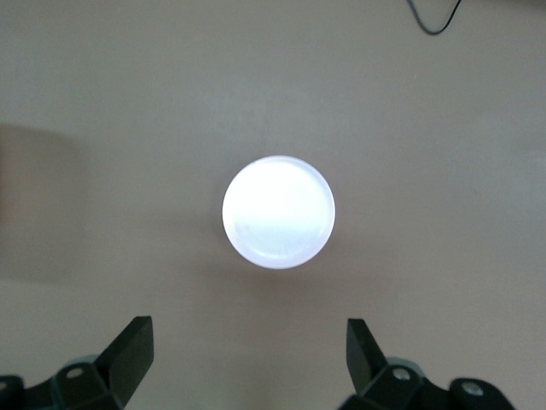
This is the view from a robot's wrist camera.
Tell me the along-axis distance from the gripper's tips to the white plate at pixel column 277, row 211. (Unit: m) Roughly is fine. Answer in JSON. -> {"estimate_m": 0.39}
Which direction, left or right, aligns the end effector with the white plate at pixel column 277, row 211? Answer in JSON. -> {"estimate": "right"}
